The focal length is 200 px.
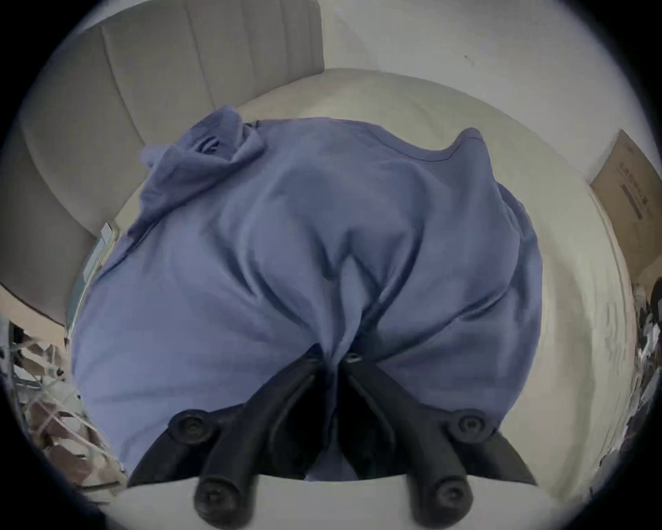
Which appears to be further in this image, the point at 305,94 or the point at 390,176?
the point at 305,94

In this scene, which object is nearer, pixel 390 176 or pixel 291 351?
pixel 291 351

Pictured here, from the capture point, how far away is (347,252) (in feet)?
0.40

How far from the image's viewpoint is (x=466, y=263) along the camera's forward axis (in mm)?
110

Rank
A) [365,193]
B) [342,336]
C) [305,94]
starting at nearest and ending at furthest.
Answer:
[342,336] < [365,193] < [305,94]

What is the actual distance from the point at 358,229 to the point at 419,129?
0.20 m

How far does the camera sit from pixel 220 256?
5.10 inches

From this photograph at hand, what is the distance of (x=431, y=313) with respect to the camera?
0.345ft

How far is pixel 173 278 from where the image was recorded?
0.14 metres

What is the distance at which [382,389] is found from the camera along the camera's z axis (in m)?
0.07

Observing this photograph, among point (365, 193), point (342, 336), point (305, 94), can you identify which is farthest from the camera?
point (305, 94)

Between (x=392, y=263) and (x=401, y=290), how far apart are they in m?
0.02

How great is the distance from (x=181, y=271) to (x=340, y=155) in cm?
16.6

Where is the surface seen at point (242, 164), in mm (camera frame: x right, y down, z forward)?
(-84, -97, 158)

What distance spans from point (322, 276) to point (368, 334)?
0.04 meters

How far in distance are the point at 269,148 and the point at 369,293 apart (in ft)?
0.53

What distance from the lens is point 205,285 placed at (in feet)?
0.42

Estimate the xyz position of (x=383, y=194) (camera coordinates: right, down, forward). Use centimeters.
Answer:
(3.8, -5.1, 13.1)

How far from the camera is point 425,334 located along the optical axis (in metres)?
0.11

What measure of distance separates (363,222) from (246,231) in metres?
0.08

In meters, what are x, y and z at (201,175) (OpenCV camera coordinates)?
(-0.126, -0.088, 0.150)

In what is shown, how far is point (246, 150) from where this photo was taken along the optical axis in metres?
0.15

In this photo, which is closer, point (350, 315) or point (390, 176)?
point (350, 315)
